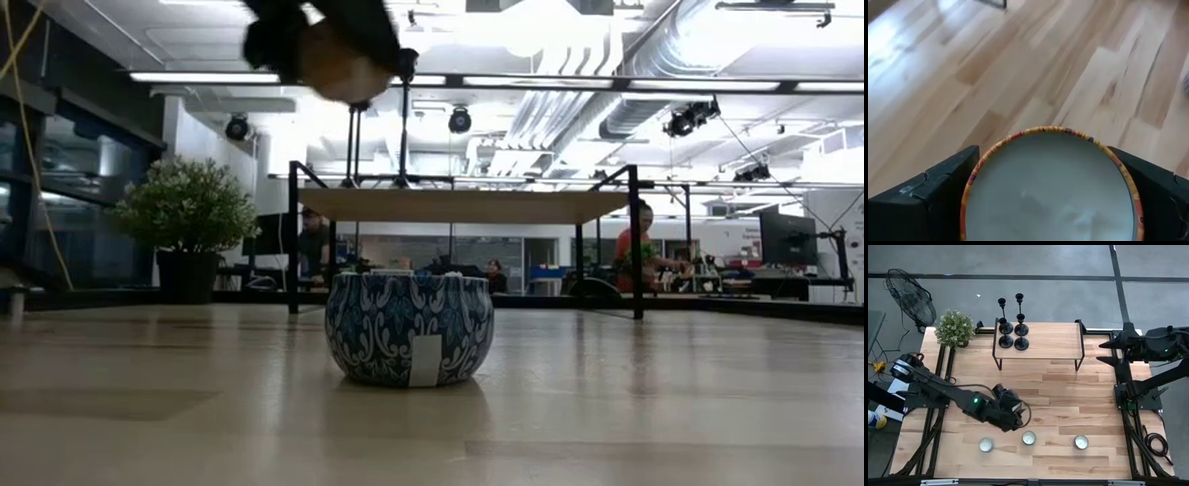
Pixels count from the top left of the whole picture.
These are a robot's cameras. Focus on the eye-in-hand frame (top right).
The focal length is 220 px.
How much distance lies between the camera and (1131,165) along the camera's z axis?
8.5 cm

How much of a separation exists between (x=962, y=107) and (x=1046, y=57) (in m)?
0.16

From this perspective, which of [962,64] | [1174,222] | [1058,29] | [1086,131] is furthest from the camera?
[1058,29]

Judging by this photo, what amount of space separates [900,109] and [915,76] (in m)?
0.06

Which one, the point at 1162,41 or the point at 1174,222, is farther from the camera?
the point at 1162,41

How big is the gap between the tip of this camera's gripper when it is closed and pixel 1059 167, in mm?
29

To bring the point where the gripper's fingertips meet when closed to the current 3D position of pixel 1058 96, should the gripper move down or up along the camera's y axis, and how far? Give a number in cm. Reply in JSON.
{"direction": "up", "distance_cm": 5.6}

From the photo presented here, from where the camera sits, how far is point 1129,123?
304 millimetres

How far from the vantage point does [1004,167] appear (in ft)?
0.26

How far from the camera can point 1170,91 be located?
330 millimetres

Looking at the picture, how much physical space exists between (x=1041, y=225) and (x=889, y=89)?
34.2 centimetres

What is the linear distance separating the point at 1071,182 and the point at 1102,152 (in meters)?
0.02

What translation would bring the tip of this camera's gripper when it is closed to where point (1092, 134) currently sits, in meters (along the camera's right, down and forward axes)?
(0.079, -0.001, 0.186)

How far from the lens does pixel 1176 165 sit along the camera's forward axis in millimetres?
278

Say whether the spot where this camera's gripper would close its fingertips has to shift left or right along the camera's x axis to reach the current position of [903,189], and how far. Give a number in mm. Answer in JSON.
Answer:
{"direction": "left", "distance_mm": 45}

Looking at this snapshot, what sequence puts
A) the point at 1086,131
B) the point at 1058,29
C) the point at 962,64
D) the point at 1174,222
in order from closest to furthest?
1. the point at 1174,222
2. the point at 1086,131
3. the point at 962,64
4. the point at 1058,29

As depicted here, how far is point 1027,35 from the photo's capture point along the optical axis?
0.38 meters

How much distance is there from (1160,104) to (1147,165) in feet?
0.92

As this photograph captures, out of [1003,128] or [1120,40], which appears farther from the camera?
[1120,40]

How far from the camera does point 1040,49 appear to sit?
0.37 m

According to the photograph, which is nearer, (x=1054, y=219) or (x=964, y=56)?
(x=1054, y=219)

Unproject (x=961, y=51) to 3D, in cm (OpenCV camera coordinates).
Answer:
(-11.2, -11.5, 36.1)

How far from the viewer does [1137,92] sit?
329 mm

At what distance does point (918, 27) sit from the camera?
386 millimetres

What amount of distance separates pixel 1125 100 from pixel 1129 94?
0.46 inches

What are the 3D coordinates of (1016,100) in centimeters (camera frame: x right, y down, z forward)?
(-1.8, -2.9, 31.9)

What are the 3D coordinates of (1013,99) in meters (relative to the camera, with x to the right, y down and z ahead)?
(-0.022, -0.031, 0.320)
